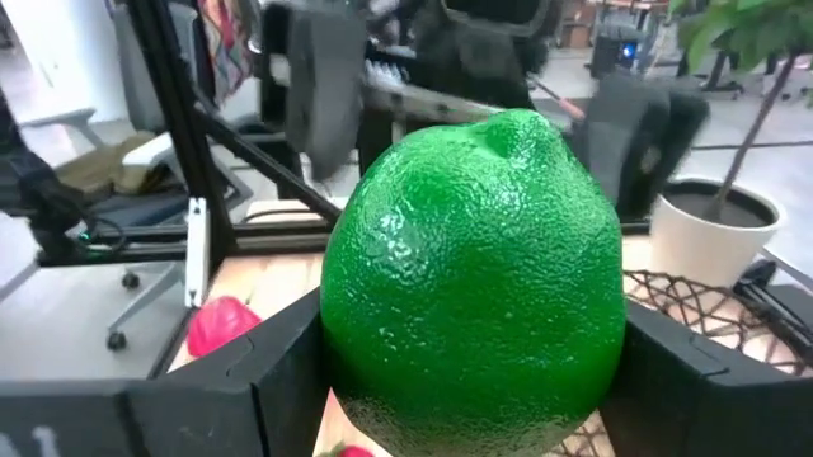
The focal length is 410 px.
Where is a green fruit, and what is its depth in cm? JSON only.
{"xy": [473, 279], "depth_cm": 7.2}
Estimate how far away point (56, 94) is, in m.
3.31
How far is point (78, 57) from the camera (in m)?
3.28
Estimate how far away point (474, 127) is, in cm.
8.8
